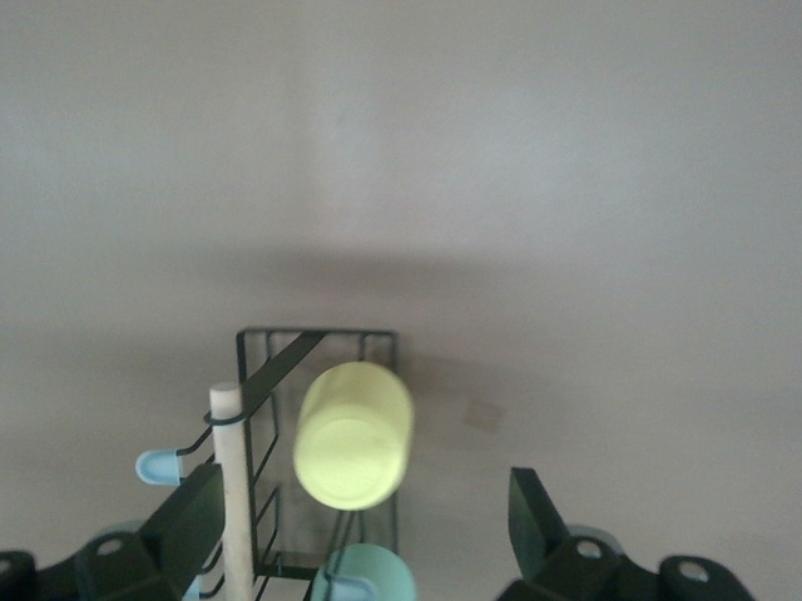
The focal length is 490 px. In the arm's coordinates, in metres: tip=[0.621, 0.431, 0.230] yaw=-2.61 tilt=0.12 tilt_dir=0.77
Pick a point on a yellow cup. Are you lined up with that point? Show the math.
Yellow cup: pixel (357, 412)
Going straight down, the gripper lands at: (420, 335)
Gap right in the image ~ -0.024 m
Gap up in the image ~ -0.013 m
Image right, in the arm's axes = (cos(yaw), sin(yaw)) = (cos(-2.61), sin(-2.61)) = (-0.862, -0.507)
Image up, in the arm's axes = (-sin(yaw), cos(yaw)) = (0.507, -0.862)
Move = gap right * image right + gap up * image up = -0.024 * (-0.862, -0.507) + (-0.013) * (0.507, -0.862) = (0.014, 0.023) m
Goal = tip + move = (0.621, 0.431) + (0.014, 0.023) = (0.635, 0.454) m
Distance to move = sqrt(0.014**2 + 0.023**2) = 0.027 m
Lined up (within 0.02 m)? 0.027 >= 0.02, so no
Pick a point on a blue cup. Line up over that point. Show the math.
Blue cup: pixel (159, 466)
Going straight down, the gripper lands at: (420, 335)
Gap right in the image ~ -0.131 m
Gap up in the image ~ -0.040 m
Image right, in the arm's axes = (cos(yaw), sin(yaw)) = (cos(-2.61), sin(-2.61)) = (-0.862, -0.507)
Image up, in the arm's axes = (-sin(yaw), cos(yaw)) = (0.507, -0.862)
Move = gap right * image right + gap up * image up = -0.131 * (-0.862, -0.507) + (-0.040) * (0.507, -0.862) = (0.093, 0.101) m
Goal = tip + move = (0.621, 0.431) + (0.093, 0.101) = (0.714, 0.532) m
Distance to move = sqrt(0.093**2 + 0.101**2) = 0.137 m
Lined up before moving (within 0.02 m)? 0.137 >= 0.02, so no
